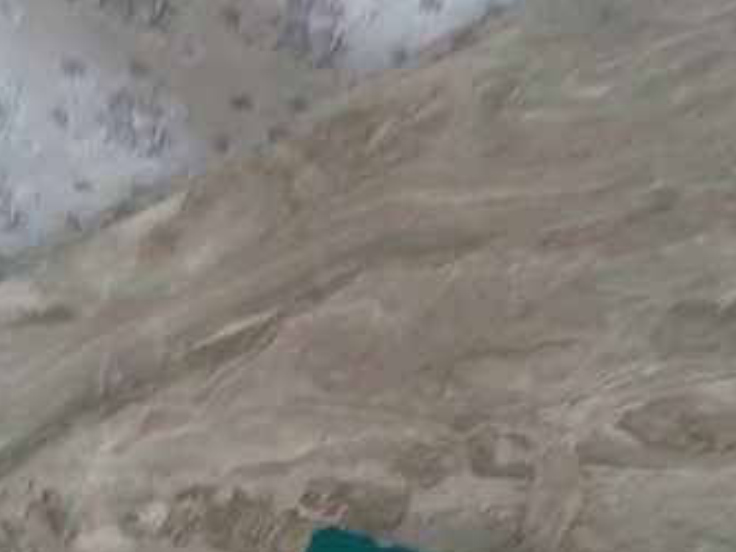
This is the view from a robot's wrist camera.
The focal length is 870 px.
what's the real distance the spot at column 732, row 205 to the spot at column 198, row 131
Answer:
29.7 centimeters
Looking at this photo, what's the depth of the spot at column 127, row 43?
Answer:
44.9 centimeters
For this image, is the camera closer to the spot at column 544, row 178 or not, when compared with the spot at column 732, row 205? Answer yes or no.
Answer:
no
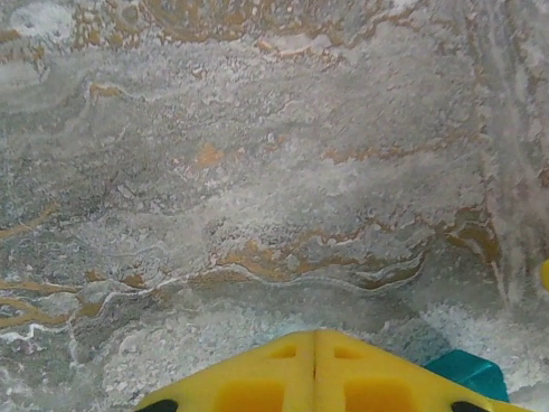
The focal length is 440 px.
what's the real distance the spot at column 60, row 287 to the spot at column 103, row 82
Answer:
6.7 centimeters
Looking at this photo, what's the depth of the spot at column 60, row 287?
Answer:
14.4 centimeters
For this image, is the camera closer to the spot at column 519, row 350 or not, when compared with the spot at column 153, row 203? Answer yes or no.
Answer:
no
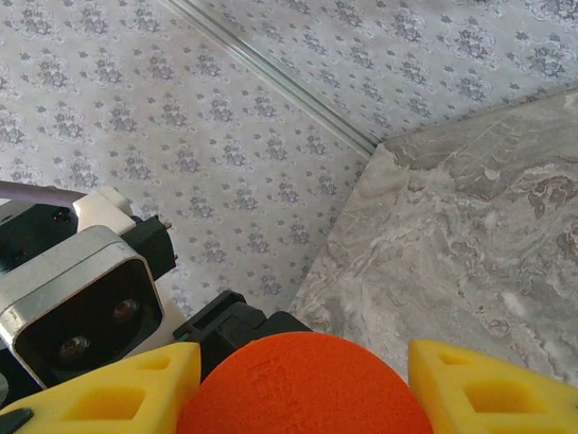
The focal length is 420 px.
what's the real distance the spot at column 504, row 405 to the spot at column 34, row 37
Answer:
82.6 centimeters
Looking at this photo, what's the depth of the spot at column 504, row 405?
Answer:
7.2 centimeters
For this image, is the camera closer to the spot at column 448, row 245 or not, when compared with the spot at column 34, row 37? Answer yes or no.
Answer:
yes
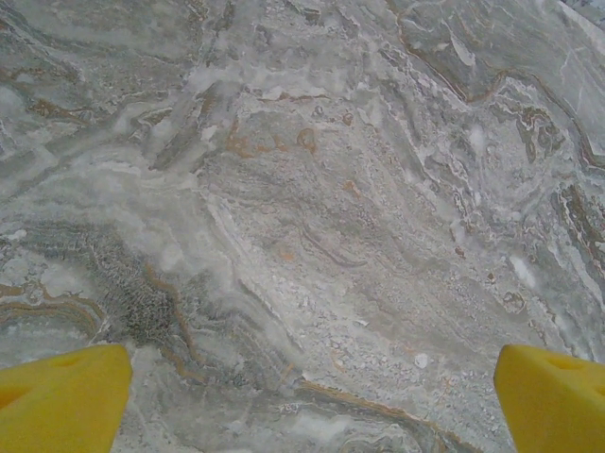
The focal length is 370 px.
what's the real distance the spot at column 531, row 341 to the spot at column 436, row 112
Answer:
19.3 centimeters
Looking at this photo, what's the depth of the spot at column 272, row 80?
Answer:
23.4 centimeters
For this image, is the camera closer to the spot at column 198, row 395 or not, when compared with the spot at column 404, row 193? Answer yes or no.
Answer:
yes
